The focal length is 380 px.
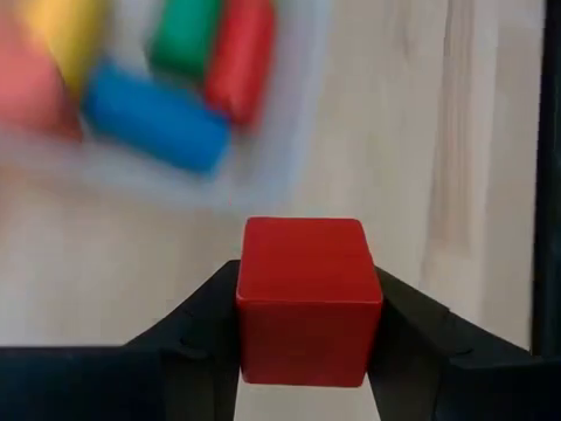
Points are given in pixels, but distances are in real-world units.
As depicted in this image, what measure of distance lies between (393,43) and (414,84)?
0.029m

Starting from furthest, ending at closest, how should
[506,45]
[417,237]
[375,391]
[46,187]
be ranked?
[506,45] > [417,237] > [46,187] > [375,391]

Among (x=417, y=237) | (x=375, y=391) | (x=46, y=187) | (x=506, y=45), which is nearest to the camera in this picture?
(x=375, y=391)

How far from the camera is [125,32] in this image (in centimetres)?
18.6

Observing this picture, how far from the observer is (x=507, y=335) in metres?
0.249

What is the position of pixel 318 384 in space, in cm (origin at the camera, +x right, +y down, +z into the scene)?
(0.9, 4.2, 9.1)

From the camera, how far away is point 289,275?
83mm

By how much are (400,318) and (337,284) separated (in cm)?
1.4

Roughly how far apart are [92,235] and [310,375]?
0.412 ft

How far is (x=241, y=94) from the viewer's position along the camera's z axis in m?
0.172

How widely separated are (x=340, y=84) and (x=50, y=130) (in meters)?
0.158

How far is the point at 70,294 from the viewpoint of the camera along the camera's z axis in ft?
0.530

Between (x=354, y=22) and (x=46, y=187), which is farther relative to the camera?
(x=354, y=22)

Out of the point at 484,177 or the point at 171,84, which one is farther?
the point at 484,177

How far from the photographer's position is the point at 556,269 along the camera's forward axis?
26.3 cm

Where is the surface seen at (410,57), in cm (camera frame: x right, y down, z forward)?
(8.4, -9.9, 25.3)

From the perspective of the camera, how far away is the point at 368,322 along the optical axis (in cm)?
7.9

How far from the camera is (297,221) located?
0.330 ft

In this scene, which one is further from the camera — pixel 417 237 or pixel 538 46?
pixel 538 46

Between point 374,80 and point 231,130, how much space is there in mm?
109

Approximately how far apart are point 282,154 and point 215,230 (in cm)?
5.6

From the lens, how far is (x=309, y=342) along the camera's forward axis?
8.2cm

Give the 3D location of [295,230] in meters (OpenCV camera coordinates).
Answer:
(0.004, 0.005, 0.097)
